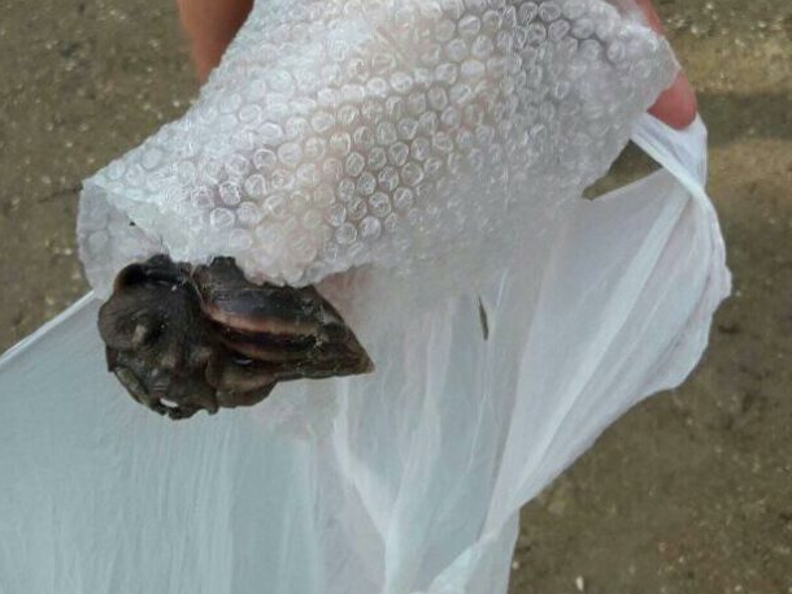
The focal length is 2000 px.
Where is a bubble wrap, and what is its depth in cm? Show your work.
Position in the image: (387, 107)
Endpoints: (83, 234), (631, 5)
Span in pixels = √((631 - 83)² + (234 - 5)²) = 594 px
Actual span ≈ 18.1 cm
Distance from the camera = focal length · actual span / span in pixels = 2000 · 18.1 / 594 = 60.9 cm
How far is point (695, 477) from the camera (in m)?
1.033
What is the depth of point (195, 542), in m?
0.792
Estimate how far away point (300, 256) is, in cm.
60.0
